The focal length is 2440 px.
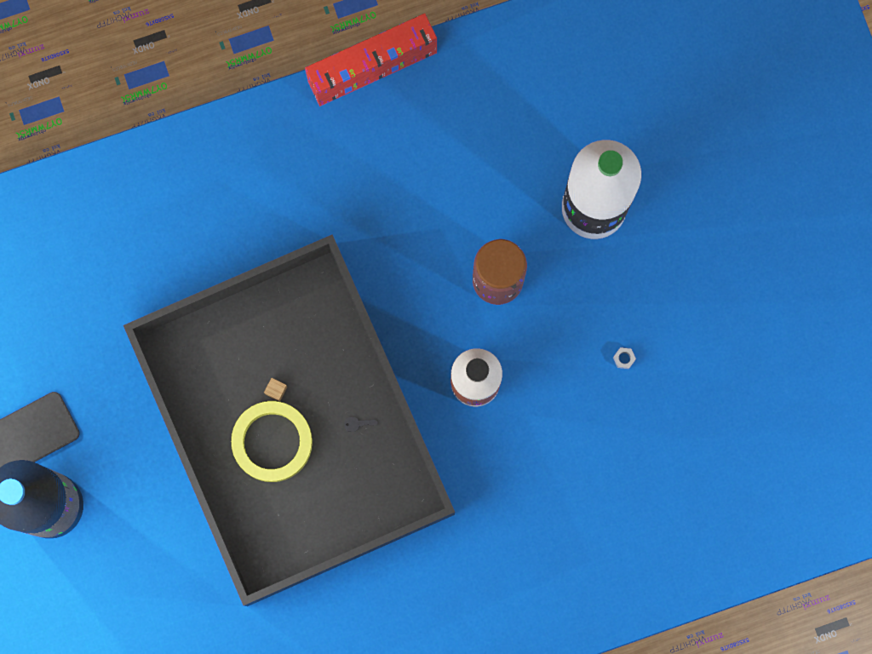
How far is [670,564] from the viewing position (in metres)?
3.234

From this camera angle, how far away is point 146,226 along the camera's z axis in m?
3.291

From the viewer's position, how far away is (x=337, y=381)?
3.262 m

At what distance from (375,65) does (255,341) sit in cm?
40.3

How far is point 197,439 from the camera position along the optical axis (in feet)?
10.668

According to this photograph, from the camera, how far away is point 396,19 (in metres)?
4.198

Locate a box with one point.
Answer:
(371, 60)

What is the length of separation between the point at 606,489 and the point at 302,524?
407 millimetres

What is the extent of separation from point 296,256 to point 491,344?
290mm

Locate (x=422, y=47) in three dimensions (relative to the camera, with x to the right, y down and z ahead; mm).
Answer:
(-18, -373, 3252)

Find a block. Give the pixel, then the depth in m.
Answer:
(275, 389), 3.238 m

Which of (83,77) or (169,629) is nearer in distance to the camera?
(169,629)

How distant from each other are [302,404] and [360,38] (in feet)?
3.647

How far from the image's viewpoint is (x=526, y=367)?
3267 mm

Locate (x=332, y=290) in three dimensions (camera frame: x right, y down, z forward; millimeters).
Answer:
(-139, -49, 3277)

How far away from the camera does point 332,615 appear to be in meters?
3.225

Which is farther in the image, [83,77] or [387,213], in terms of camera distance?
[83,77]

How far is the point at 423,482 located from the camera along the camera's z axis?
3.245 metres
